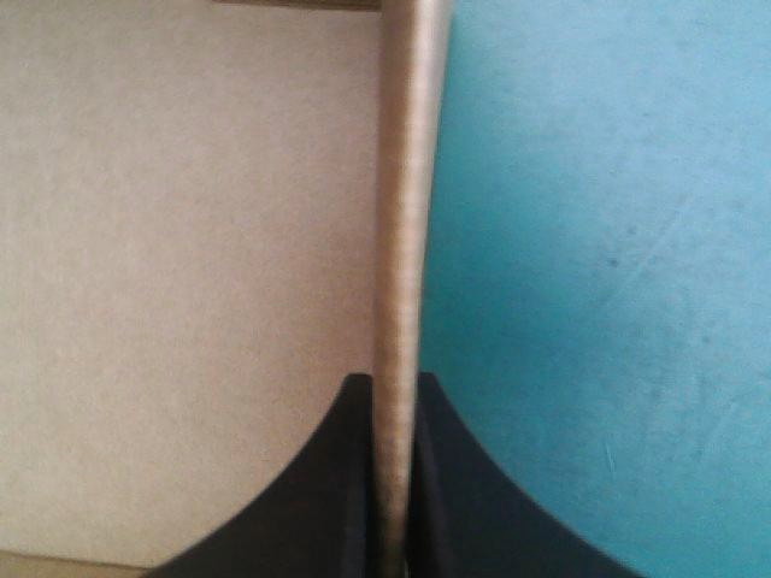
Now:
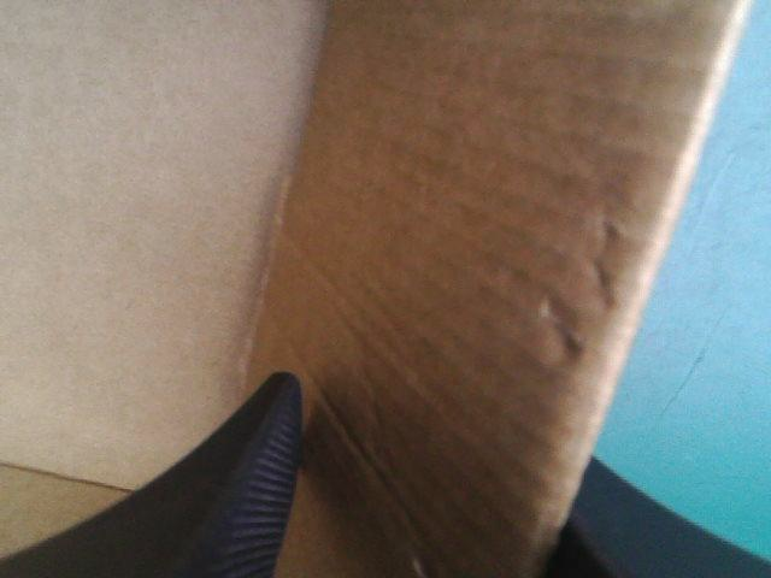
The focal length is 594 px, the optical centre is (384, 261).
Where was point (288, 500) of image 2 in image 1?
on the gripper
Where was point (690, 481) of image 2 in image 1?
out of view
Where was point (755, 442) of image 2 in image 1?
out of view
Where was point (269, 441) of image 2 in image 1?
on the gripper
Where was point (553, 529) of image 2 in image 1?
on the gripper
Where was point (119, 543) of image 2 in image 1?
on the gripper
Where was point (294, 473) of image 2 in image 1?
on the gripper
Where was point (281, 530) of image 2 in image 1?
on the gripper
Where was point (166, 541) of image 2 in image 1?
on the gripper
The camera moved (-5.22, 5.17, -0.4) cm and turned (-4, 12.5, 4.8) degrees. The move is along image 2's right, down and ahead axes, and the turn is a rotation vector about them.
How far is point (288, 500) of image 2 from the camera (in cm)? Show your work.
Match in image 1: it moves with the camera, so can't triangulate
Estimated depth ≈ 10.3 cm
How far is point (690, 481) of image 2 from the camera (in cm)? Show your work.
Match in image 1: out of view, so can't triangulate
Estimated depth ≈ 20.8 cm
